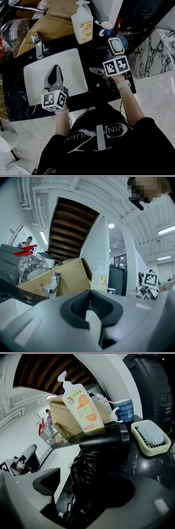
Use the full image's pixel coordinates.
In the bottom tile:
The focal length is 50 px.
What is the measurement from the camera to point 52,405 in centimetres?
23.0

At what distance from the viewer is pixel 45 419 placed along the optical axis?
192.9 cm

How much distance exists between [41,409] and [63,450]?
3025 mm

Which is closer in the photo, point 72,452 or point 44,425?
point 72,452

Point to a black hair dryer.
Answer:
[105, 443]

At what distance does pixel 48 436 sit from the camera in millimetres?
781

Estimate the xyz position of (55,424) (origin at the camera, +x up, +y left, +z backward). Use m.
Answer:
(0.129, 0.239, -0.340)

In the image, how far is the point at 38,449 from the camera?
1.612 m

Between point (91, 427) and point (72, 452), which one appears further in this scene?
point (72, 452)

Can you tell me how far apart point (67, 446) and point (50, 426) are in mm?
356

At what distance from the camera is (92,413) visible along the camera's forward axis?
184 millimetres

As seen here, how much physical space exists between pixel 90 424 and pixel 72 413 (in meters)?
0.086

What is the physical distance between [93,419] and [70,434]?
11.35 inches

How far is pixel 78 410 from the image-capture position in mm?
179

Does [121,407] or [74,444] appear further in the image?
[74,444]

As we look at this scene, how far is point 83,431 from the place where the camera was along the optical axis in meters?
0.373

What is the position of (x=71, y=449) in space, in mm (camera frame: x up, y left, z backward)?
(-50, 100, -306)

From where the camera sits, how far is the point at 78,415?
0.628 feet
